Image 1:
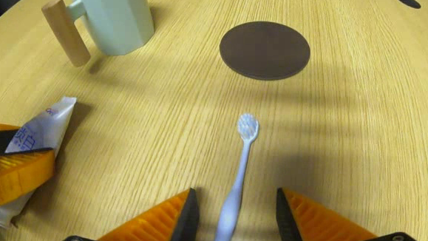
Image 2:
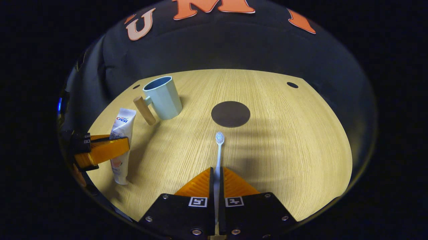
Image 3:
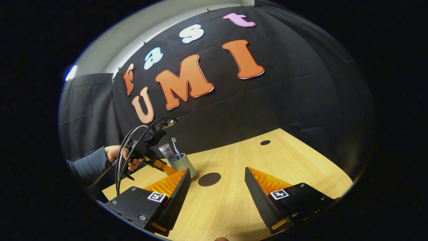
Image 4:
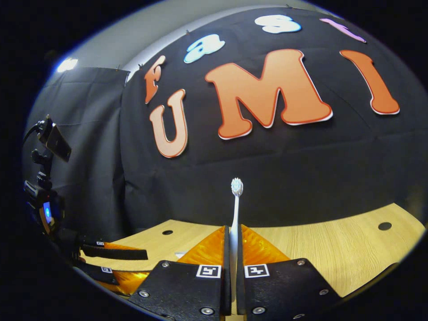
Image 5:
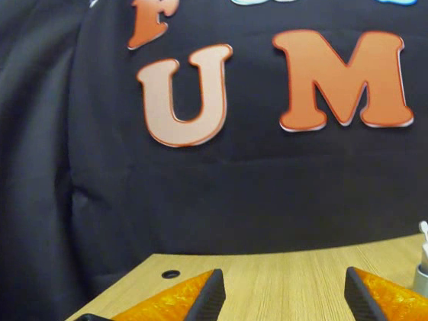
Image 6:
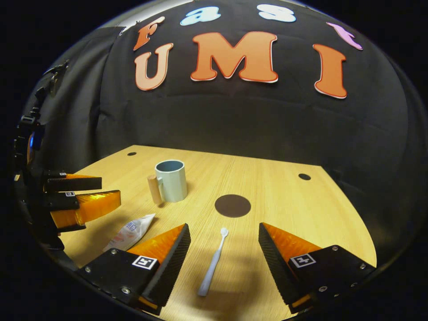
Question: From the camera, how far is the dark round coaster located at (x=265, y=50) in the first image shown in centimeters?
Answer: 22.3

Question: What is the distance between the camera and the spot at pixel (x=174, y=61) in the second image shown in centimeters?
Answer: 47.9

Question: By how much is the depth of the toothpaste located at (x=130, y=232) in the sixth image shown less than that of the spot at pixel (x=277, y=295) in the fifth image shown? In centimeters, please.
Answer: 16.0

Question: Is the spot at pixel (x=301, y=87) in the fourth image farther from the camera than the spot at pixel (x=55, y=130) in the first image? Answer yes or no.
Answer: yes

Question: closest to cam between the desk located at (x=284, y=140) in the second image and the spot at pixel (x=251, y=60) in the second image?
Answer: desk located at (x=284, y=140) in the second image

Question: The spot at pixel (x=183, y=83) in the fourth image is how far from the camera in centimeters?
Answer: 55.1

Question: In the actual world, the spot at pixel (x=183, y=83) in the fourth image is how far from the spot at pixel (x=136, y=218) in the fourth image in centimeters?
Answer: 87.8

